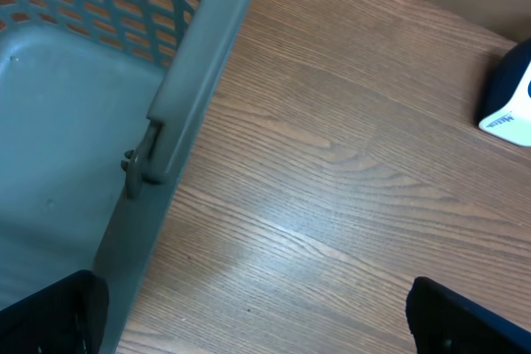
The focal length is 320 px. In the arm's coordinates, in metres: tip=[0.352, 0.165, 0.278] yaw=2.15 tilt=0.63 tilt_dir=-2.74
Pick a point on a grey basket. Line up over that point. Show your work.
Grey basket: at (61, 68)
Where the gripper would land: (221, 245)
Error right in the picture ≈ -0.196 m
Error up in the picture ≈ 0.207 m
Picture right, in the arm's axes = (cos(yaw), sin(yaw)) = (cos(2.15), sin(2.15)) = (-0.547, 0.837)
Picture up, in the arm's axes = (-sin(yaw), cos(yaw)) = (-0.837, -0.547)
Move = error right * picture right + error up * picture up = -0.196 * (-0.547, 0.837) + 0.207 * (-0.837, -0.547) = (-0.066, -0.277) m
Target = tip + move = (0.352, 0.165) + (-0.066, -0.277) = (0.286, -0.112) m
Distance to move = sqrt((-0.066)^2 + (-0.277)^2) = 0.285 m
Lined up before moving (within 0.02 m)? 0.285 >= 0.02, so no
